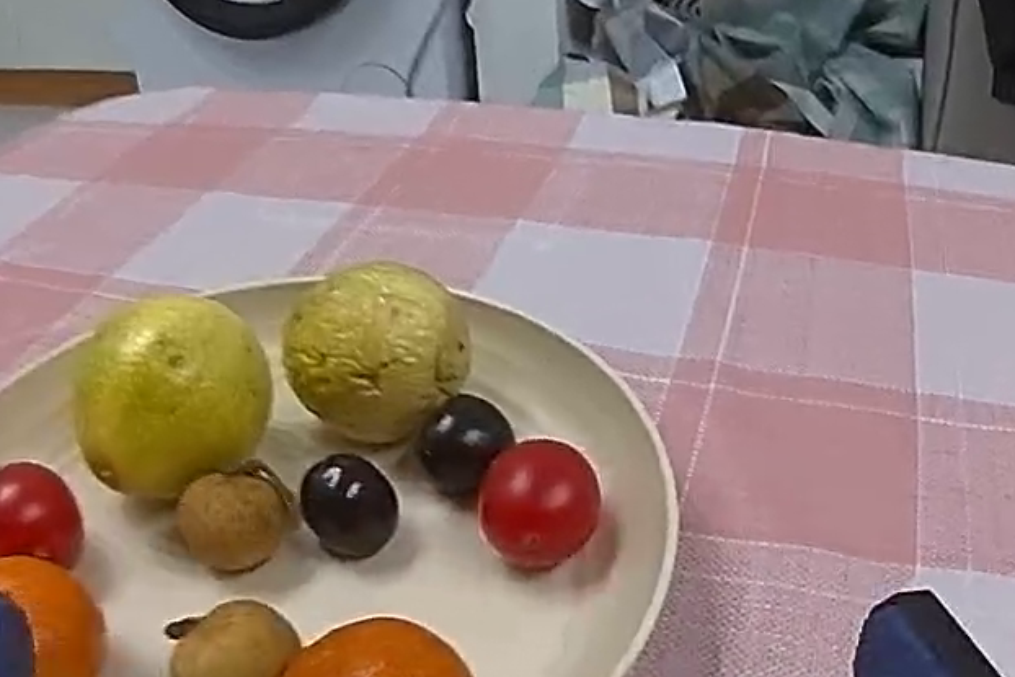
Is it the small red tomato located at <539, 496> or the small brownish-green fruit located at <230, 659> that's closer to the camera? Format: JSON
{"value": "small brownish-green fruit"}

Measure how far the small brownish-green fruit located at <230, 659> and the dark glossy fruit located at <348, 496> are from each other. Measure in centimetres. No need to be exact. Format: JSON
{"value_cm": 5}

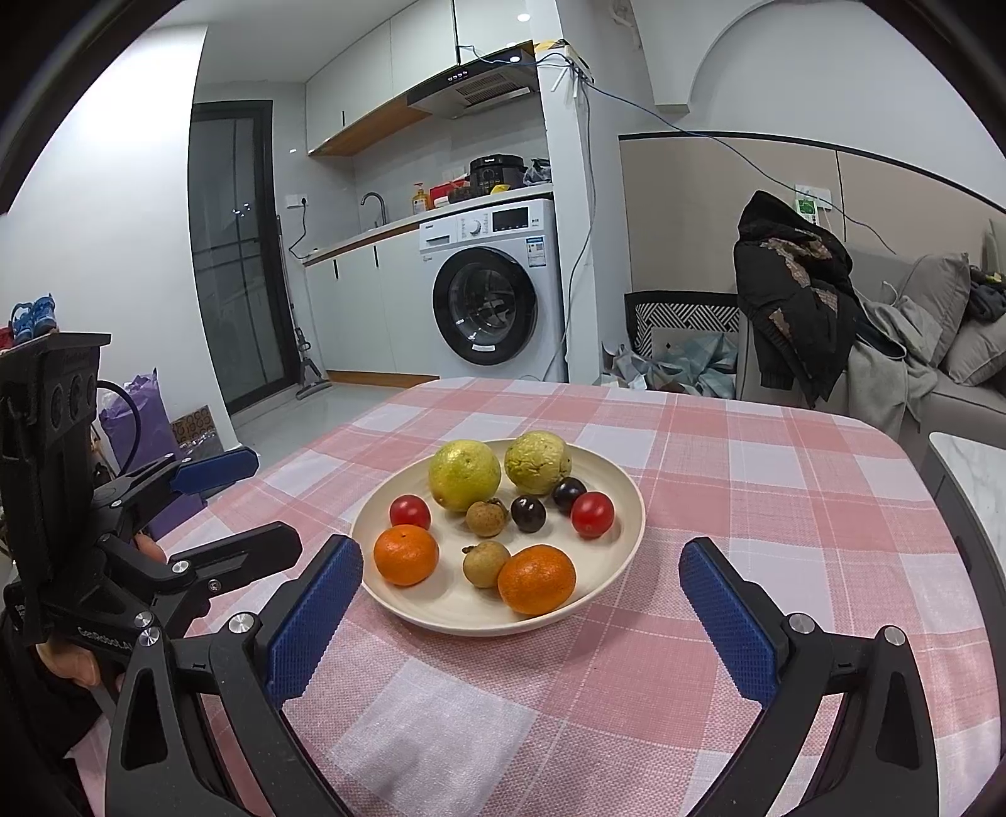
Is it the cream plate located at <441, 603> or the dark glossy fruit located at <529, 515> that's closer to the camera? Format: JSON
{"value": "cream plate"}

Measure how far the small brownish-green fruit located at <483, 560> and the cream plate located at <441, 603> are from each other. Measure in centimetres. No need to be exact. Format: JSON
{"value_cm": 4}

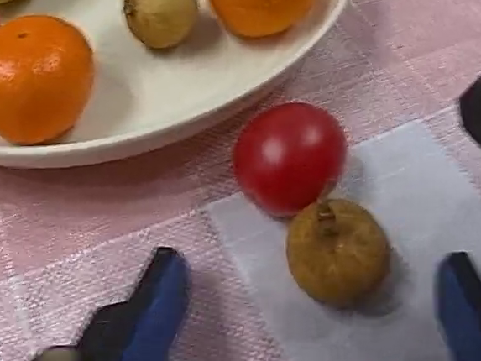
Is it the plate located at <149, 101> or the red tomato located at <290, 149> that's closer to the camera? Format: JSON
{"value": "red tomato"}

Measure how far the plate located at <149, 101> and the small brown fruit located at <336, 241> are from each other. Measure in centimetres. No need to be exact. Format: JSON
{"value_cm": 8}

